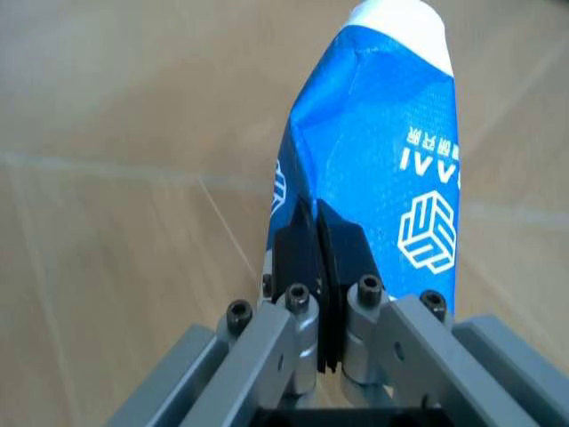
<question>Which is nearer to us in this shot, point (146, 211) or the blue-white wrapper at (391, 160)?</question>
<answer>The blue-white wrapper at (391, 160).</answer>
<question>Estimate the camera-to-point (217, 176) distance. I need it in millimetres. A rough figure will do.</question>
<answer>270 millimeters.</answer>
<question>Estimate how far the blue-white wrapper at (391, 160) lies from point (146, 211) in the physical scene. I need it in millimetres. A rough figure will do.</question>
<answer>215 millimeters.</answer>
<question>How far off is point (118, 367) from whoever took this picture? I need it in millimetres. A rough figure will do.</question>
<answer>209 millimeters.</answer>
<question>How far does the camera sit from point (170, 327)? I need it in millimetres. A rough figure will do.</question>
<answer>219 millimeters.</answer>
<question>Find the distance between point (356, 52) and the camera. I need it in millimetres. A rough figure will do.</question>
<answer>137 millimeters.</answer>
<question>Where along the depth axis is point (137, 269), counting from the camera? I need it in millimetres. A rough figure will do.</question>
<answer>238 millimeters.</answer>
